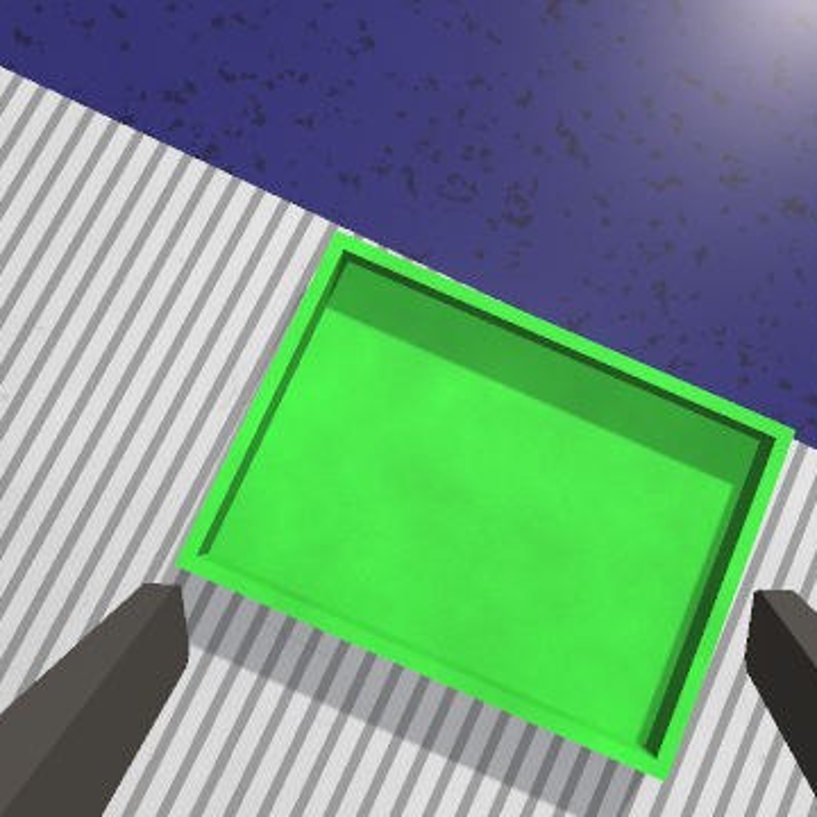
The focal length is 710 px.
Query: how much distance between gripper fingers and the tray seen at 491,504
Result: 11 cm
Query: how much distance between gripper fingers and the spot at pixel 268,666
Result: 13 cm
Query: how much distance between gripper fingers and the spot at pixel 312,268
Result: 16 cm
